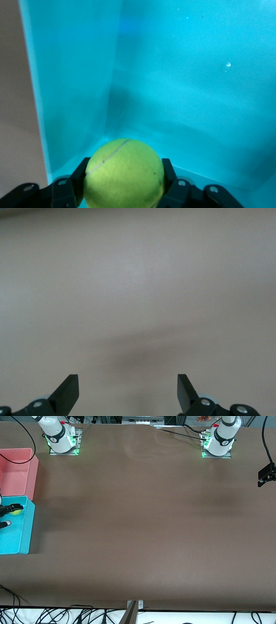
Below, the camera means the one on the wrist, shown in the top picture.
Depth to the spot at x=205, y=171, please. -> About 8.9 inches
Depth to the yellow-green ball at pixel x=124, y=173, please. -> About 4.6 inches
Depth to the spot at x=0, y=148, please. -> About 12.9 inches
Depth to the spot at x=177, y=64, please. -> About 6.5 inches
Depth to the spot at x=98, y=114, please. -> About 7.6 inches
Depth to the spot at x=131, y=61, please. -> About 7.0 inches
